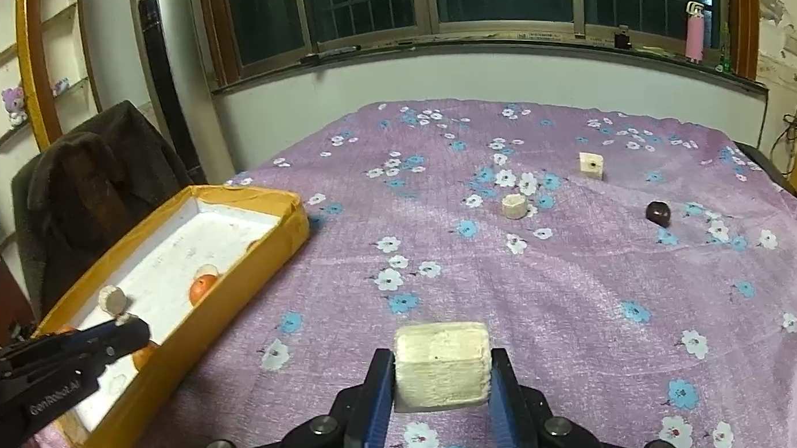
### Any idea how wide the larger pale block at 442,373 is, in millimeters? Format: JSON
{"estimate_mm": 30}

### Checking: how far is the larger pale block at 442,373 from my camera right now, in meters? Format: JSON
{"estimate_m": 0.10}

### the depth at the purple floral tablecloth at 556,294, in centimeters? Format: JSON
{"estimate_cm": 25}

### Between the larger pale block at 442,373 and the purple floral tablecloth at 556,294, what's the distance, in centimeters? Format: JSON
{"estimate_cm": 17}

